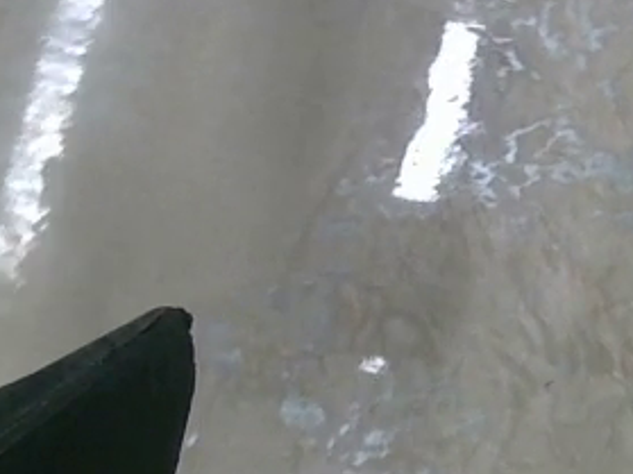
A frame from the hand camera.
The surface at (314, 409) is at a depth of 22.1 centimeters.
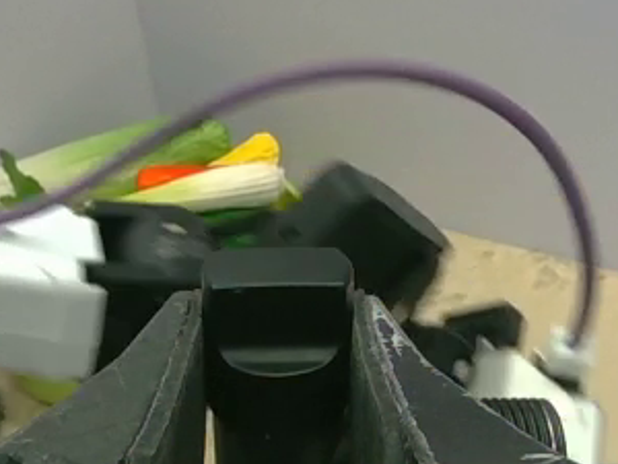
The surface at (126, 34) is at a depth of 101.7 centimeters.
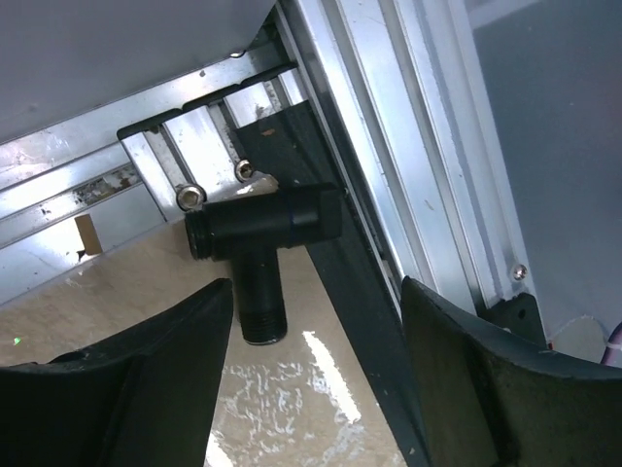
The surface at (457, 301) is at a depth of 22.1 centimeters.
